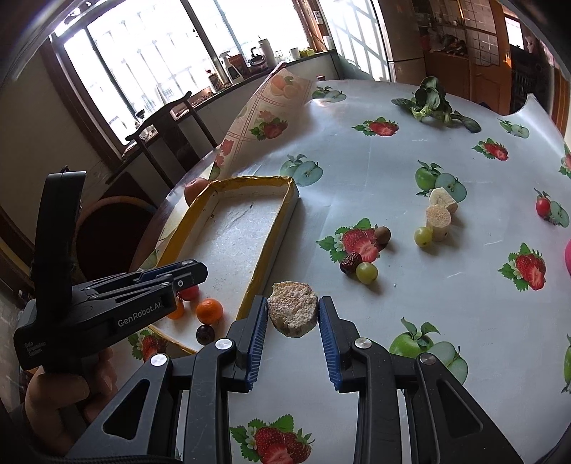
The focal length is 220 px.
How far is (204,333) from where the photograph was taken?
243 millimetres

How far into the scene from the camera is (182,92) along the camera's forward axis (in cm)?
110.0

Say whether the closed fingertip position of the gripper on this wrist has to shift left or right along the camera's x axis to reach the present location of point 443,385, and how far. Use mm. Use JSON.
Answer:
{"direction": "right", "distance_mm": 49}

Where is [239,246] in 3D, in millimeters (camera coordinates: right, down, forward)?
(-82, 1, 343)

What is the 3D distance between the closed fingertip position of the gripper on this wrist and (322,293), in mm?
133

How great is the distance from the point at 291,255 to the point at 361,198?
0.459 feet

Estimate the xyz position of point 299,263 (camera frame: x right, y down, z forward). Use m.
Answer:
(0.011, 0.023, 0.292)

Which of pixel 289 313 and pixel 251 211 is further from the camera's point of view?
pixel 251 211

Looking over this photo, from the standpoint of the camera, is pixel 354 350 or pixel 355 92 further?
pixel 355 92

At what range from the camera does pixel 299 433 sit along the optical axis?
15.8cm

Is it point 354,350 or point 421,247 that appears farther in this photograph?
point 421,247

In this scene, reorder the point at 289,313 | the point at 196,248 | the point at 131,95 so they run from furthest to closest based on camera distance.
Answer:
the point at 131,95
the point at 196,248
the point at 289,313

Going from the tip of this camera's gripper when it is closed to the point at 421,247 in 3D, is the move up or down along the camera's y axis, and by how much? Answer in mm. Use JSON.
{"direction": "up", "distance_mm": 34}

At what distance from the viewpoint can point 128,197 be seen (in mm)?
1052

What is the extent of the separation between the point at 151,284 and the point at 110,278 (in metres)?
0.08

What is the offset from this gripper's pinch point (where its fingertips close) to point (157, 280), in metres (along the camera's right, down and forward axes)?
(-0.098, -0.012, 0.008)

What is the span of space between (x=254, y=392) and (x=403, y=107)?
59.0 centimetres

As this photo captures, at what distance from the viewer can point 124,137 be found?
0.96 metres

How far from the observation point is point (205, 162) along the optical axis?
70.2cm

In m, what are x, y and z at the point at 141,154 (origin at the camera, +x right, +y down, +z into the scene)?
(-0.869, -0.527, 0.973)

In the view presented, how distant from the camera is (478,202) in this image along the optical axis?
0.24 meters

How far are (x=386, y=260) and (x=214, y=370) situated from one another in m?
0.24

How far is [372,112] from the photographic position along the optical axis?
398 mm

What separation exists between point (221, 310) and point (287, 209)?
0.17 metres

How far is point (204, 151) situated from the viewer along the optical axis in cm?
120.8

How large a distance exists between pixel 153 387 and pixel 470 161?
477mm

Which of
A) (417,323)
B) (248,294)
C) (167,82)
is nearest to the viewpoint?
(417,323)
